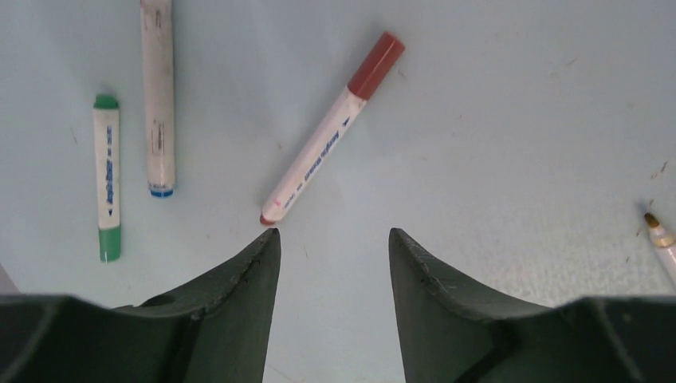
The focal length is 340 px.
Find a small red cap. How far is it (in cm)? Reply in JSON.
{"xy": [388, 49], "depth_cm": 15.4}
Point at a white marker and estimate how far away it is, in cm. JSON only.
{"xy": [158, 55], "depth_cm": 17.9}
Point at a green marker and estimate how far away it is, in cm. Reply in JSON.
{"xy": [106, 108], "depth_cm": 20.5}
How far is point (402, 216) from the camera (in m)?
0.19
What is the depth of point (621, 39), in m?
0.14
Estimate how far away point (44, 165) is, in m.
0.25
